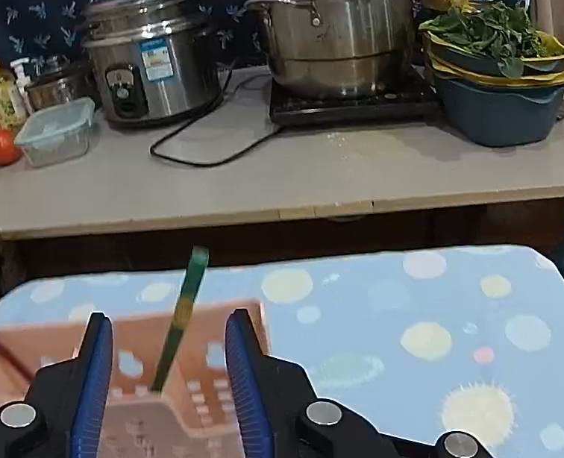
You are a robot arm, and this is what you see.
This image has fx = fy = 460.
Which one is more distant from the lens: the surface at (92, 50) or the surface at (296, 340)?
a: the surface at (92, 50)
b: the surface at (296, 340)

a

Which lies at the greater depth: the surface at (405, 325) or the surface at (133, 198)?
a: the surface at (405, 325)
b: the surface at (133, 198)

b

Range to the surface at (259, 204)?
a: 41 inches
b: 135 inches
c: 23 inches
d: 75 inches

c

